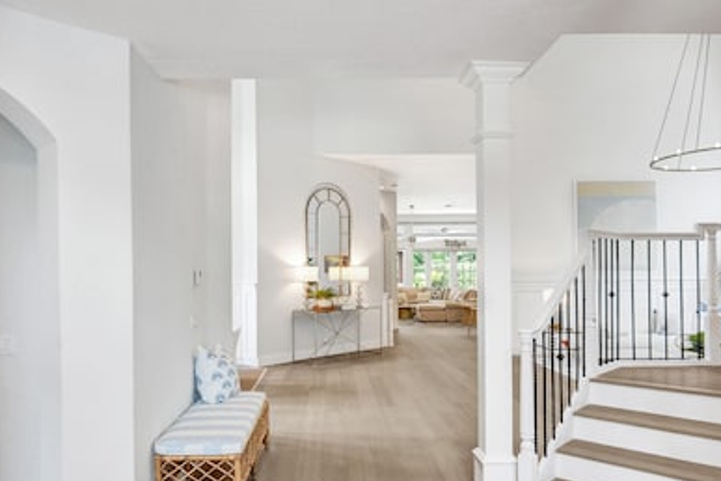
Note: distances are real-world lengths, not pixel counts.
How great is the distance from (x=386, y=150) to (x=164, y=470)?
6.08 metres

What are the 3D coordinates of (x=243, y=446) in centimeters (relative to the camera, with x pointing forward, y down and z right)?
(318, 113, -65)

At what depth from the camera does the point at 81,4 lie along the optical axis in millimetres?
2504

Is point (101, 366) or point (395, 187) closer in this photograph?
point (101, 366)

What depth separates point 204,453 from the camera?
311 centimetres

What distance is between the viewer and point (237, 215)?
802cm

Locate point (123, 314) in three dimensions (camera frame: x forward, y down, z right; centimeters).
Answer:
(282, 36, -116)

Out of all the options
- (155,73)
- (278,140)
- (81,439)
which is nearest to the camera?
(81,439)

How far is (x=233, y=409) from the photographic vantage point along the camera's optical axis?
12.1 ft

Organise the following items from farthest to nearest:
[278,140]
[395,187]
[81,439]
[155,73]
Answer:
1. [395,187]
2. [278,140]
3. [155,73]
4. [81,439]

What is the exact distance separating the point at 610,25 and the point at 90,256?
2768 millimetres

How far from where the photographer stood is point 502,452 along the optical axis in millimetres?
3346

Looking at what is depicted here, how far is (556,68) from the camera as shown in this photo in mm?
8477

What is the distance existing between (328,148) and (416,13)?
5910mm

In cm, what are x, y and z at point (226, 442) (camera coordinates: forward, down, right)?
(313, 110, -73)

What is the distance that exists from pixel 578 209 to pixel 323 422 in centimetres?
508

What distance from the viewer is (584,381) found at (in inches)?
148

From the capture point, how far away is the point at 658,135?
8447 mm

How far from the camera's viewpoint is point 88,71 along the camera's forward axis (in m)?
2.76

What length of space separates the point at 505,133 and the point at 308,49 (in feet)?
4.03

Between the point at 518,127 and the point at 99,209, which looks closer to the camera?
the point at 99,209

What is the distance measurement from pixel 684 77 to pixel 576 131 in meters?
1.71

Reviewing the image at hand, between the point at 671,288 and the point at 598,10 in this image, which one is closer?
the point at 598,10
